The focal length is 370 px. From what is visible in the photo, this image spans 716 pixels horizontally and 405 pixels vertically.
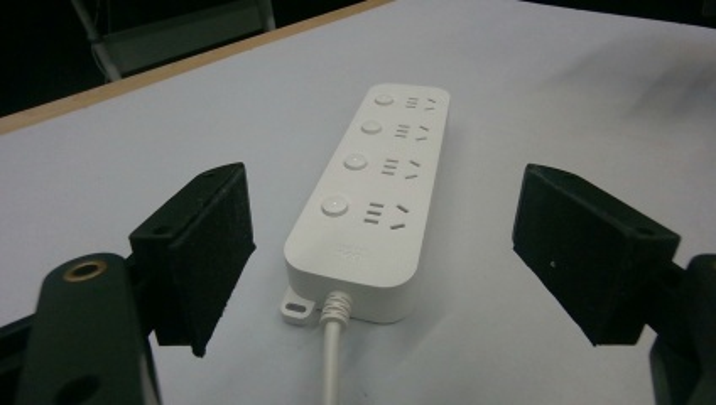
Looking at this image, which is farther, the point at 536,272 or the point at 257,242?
the point at 257,242

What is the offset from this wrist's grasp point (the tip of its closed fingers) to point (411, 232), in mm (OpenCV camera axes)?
(18, 13, 82)

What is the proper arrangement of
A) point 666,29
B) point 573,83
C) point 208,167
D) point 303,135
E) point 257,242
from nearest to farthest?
point 257,242 < point 208,167 < point 303,135 < point 573,83 < point 666,29

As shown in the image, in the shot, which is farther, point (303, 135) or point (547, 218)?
point (303, 135)

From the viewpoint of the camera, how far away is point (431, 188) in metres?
0.217

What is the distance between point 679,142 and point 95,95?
0.573 meters

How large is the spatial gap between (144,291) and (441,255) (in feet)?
0.560

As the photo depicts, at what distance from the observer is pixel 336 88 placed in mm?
387

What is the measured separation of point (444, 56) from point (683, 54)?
256 millimetres

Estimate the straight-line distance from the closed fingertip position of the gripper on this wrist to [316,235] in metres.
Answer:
0.090

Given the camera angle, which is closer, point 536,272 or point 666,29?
point 536,272

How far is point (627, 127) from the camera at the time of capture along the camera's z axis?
30.4 cm

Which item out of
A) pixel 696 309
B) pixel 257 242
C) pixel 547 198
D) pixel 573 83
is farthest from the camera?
pixel 573 83

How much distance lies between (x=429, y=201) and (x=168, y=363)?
15.7 cm

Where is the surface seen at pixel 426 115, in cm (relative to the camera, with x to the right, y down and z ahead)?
(5.1, -6.6, 27.6)

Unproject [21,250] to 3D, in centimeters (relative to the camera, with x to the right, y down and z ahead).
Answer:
(-22.0, 3.1, 23.7)

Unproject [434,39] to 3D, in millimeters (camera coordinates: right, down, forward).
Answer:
(100, -214, 479)

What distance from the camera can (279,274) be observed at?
0.212 metres

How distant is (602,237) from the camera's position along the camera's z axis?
0.254 ft

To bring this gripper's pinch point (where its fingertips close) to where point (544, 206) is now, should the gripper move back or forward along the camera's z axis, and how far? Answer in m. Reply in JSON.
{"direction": "back", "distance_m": 0.017}

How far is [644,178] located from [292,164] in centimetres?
25.5

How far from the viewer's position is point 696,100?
1.075 feet

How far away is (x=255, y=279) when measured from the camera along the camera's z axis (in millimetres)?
210

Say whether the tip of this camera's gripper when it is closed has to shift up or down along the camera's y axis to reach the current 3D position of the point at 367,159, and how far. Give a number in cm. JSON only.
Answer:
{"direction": "up", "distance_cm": 3.0}

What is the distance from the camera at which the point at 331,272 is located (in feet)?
0.578

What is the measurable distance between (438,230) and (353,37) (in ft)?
1.205

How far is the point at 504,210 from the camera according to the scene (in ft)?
0.790
